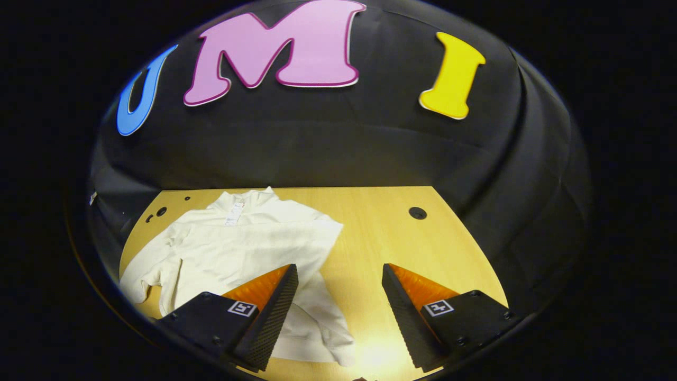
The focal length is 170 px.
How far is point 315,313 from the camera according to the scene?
8.12 inches

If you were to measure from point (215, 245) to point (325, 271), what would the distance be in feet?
0.847

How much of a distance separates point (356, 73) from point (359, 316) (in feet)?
1.605

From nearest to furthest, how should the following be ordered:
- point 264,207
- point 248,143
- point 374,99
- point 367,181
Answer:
point 374,99 → point 248,143 → point 264,207 → point 367,181

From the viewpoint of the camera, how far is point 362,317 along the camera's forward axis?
0.207 metres

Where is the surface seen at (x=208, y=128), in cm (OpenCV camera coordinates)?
(-29.8, -17.0, 27.0)

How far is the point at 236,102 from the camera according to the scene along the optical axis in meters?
0.243

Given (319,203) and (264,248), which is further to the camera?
(319,203)

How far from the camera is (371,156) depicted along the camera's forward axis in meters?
0.427

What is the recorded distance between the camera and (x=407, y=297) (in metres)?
0.084

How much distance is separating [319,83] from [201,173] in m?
0.432

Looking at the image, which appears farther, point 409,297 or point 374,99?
point 374,99

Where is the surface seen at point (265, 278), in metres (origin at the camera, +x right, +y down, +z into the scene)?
(-0.058, 0.074, 0.109)

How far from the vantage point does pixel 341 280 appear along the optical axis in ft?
0.887

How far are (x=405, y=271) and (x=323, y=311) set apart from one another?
18.6cm

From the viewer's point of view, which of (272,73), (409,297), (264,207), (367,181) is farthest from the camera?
(367,181)

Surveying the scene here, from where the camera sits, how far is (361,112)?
1.053ft

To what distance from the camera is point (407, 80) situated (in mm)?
260

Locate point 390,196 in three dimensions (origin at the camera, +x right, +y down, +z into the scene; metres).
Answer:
(0.153, 0.006, 0.494)

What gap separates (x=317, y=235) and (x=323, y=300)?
0.476ft

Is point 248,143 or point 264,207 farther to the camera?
point 264,207

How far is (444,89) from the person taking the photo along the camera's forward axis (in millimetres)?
270

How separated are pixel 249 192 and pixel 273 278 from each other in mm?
413
